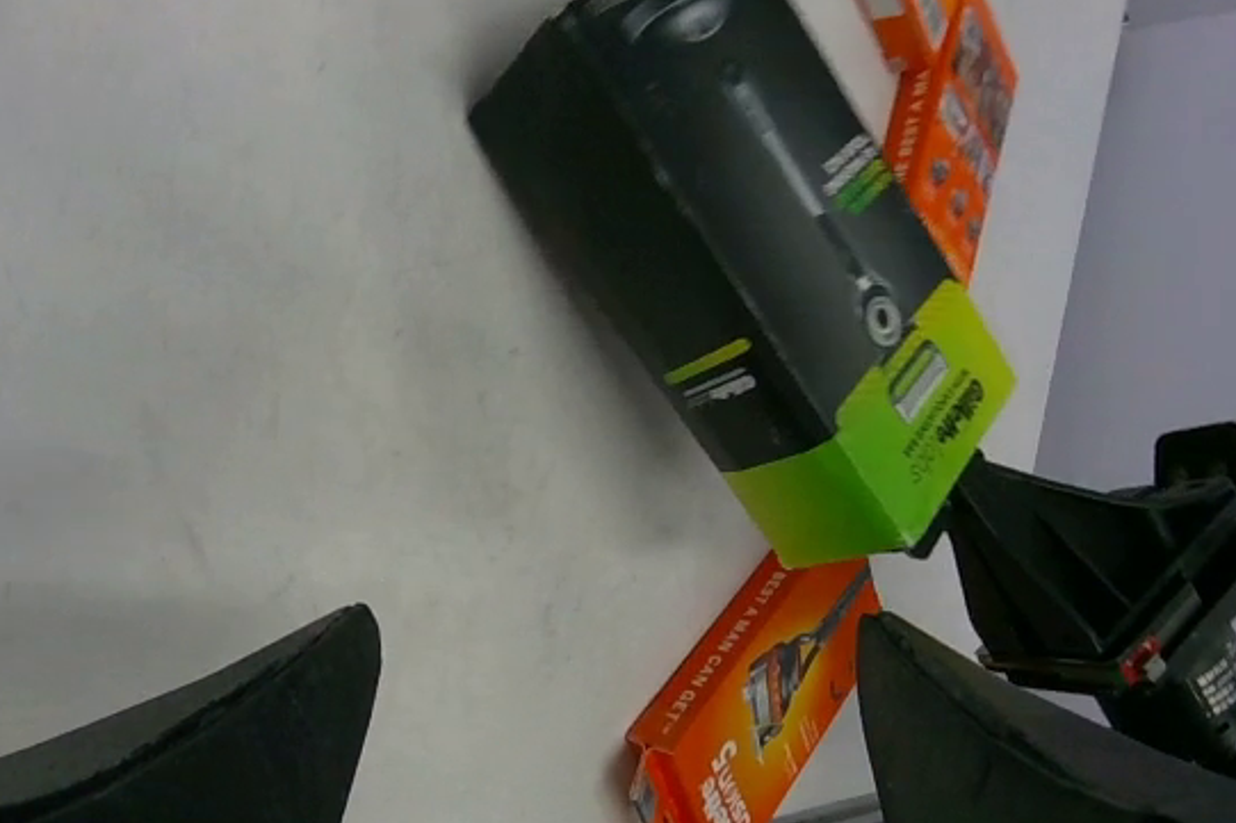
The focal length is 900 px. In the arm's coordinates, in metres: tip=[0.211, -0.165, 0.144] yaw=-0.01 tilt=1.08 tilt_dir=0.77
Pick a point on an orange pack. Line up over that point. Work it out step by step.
Orange pack: at (728, 735)
Where the gripper would land: (219, 513)
Offset right in the image ≈ 0.202 m
Offset up in the image ≈ -0.131 m
Image right, in the arm's axes = (cos(yaw), sin(yaw)) = (cos(-0.01), sin(-0.01)) = (1.000, -0.010)
Image up, in the arm's axes = (-sin(yaw), cos(yaw)) = (0.010, 1.000)
Move = offset right * image right + offset up * image up = 0.202 * (1.000, -0.010) + (-0.131) * (0.010, 1.000) = (0.201, -0.133) m
Goal = tip + move = (0.211, -0.165) + (0.201, -0.133) = (0.412, -0.298) m
Length of the move = sqrt(0.201^2 + (-0.133)^2) = 0.241 m
Already lined up (within 0.02 m)? 0.241 >= 0.02, so no
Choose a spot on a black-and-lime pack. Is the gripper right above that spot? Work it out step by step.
Black-and-lime pack: at (671, 133)
Where the gripper would land: (219, 513)
Offset right in the image ≈ 0.100 m
Offset up in the image ≈ 0.099 m
Image right, in the arm's axes = (cos(yaw), sin(yaw)) = (cos(-0.01), sin(-0.01)) = (1.000, -0.010)
Image up, in the arm's axes = (-sin(yaw), cos(yaw)) = (0.010, 1.000)
Move = offset right * image right + offset up * image up = 0.100 * (1.000, -0.010) + 0.099 * (0.010, 1.000) = (0.101, 0.098) m
Goal = tip + move = (0.211, -0.165) + (0.101, 0.098) = (0.312, -0.067) m
Length of the move = sqrt(0.101^2 + 0.098^2) = 0.141 m
Lined up (within 0.02 m)? 0.141 >= 0.02, so no
